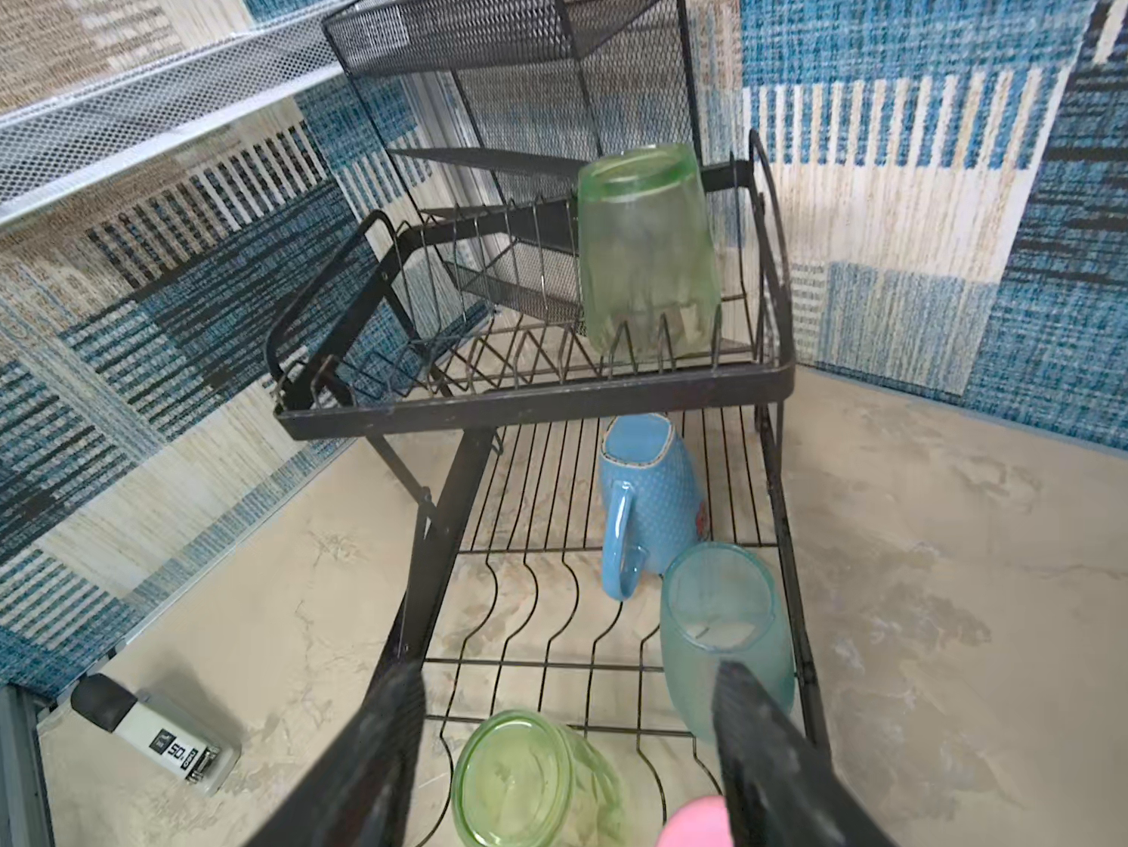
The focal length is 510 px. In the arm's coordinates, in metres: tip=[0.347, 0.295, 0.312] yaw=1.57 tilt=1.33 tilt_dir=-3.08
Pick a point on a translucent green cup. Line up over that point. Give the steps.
Translucent green cup: at (538, 806)
Where the gripper would land: below the picture
Offset right in the picture ≈ -0.064 m
Offset up in the picture ≈ 0.033 m
Picture right, in the arm's axes = (cos(yaw), sin(yaw)) = (cos(1.57), sin(1.57)) = (0.001, 1.000)
Picture up, in the arm's axes = (-sin(yaw), cos(yaw)) = (-1.000, 0.001)
Move = offset right · picture right + offset up · picture up = -0.064 · (0.001, 1.000) + 0.033 · (-1.000, 0.001) = (-0.033, -0.064) m
New position = tip + move = (0.347, 0.295) + (-0.033, -0.064) = (0.314, 0.231) m
Distance to move = √((-0.033)² + (-0.064)²) = 0.072 m
Already lined up (within 0.02 m)? 0.072 ≥ 0.02, so no
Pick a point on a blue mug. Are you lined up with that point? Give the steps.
Blue mug: at (648, 482)
Where the gripper would land: below the picture
Offset right in the picture ≈ 0.013 m
Offset up in the picture ≈ 0.197 m
Picture right, in the arm's axes = (cos(yaw), sin(yaw)) = (cos(1.57), sin(1.57)) = (0.001, 1.000)
Picture up, in the arm's axes = (-sin(yaw), cos(yaw)) = (-1.000, 0.001)
Move = offset right · picture right + offset up · picture up = 0.013 · (0.001, 1.000) + 0.197 · (-1.000, 0.001) = (-0.197, 0.013) m
New position = tip + move = (0.347, 0.295) + (-0.197, 0.013) = (0.150, 0.308) m
Distance to move = √((-0.197)² + 0.013²) = 0.197 m
Lined up (within 0.02 m)? 0.197 ≥ 0.02, so no
